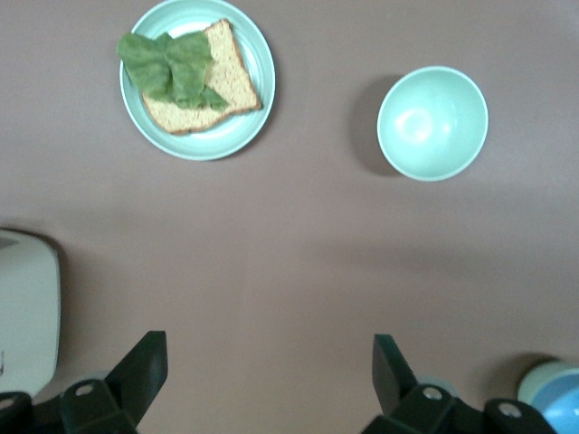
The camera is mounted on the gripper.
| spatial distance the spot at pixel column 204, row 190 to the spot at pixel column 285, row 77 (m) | 0.190 |
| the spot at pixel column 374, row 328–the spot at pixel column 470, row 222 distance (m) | 0.211 |
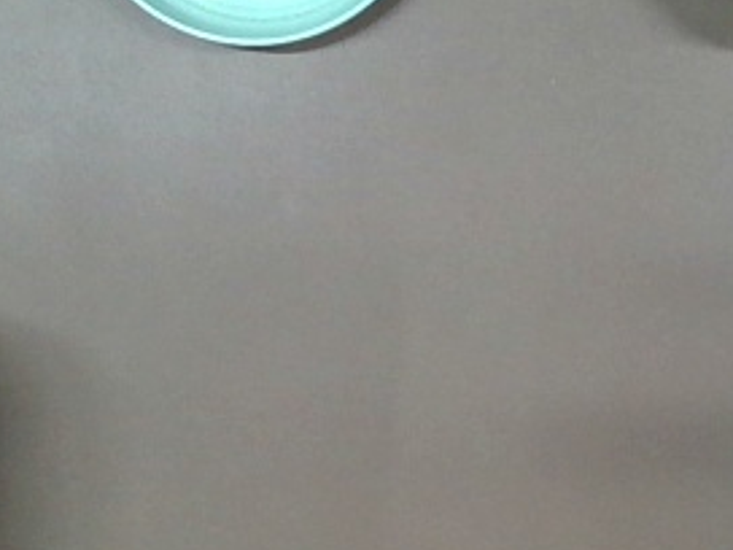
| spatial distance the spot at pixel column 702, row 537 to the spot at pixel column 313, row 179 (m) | 0.309 |
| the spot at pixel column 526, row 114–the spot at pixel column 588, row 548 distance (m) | 0.256 |
